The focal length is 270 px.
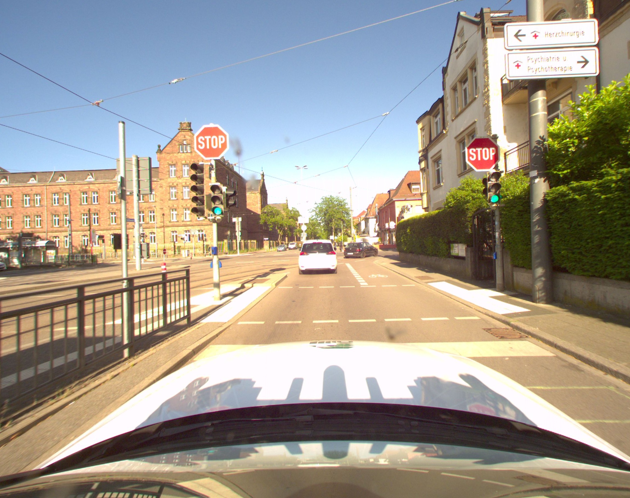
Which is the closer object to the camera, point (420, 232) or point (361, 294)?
point (361, 294)

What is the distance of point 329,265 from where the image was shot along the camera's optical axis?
11863 mm

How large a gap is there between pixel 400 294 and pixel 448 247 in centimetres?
440

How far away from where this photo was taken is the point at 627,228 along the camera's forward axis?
3.88 meters

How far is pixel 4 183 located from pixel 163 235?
3107 centimetres

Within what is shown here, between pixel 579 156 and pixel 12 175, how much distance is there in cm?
7694

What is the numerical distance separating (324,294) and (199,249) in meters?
42.1

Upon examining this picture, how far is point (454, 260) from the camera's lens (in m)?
9.91

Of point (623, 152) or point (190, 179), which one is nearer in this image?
point (623, 152)

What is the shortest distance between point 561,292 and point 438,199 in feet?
48.8

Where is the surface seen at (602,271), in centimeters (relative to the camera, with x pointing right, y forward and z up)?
(493, 440, -38)

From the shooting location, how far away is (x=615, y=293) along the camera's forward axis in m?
4.27

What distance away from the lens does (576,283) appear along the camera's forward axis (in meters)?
4.97

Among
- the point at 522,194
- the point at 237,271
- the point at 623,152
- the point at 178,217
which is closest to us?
the point at 623,152

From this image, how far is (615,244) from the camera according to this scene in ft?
13.2

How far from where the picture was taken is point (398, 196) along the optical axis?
133ft

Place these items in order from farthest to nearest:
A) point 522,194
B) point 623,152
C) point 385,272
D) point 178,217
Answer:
1. point 178,217
2. point 385,272
3. point 522,194
4. point 623,152

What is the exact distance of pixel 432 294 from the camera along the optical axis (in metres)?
7.27

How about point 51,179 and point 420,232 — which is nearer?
point 420,232

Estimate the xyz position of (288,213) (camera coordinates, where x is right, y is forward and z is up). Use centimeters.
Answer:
(-757, 7948, 1032)

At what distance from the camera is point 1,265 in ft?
89.8

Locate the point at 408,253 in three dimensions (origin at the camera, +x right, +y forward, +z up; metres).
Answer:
(5.60, 15.76, -0.24)

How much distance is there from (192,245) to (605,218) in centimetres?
5079
